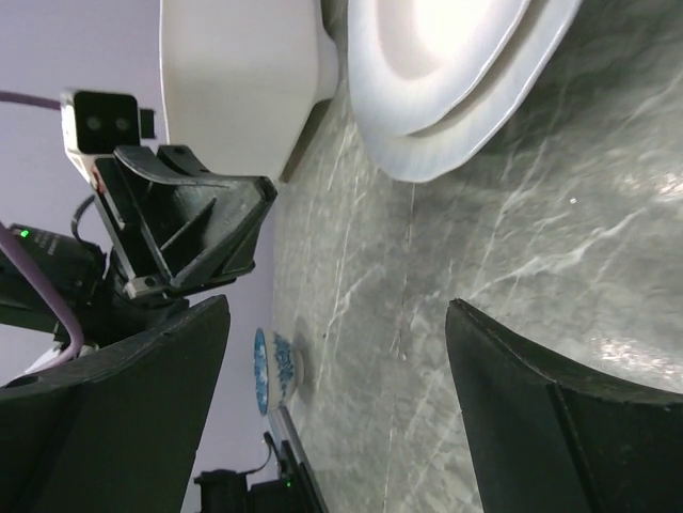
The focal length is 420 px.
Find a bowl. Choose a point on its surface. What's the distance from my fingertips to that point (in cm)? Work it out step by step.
Where the fingertips would meet: pixel (334, 306), depth ≈ 14.9 cm
Bowl: pixel (279, 362), depth ≈ 54.2 cm
Ahead = object depth − fingertip depth = 54.2 − 14.9 = 39.3 cm
Right of the fingertips ≈ -8.6 cm
Down from the fingertips ≈ 12.2 cm
Total distance = √(ahead² + right² + down²) = √(39.3² + (-8.6)² + 12.2²) = 42.0 cm
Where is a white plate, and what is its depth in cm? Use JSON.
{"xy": [421, 53], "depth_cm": 23.0}
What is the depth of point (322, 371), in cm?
50.1
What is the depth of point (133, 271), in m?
0.243
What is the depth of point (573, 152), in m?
0.171
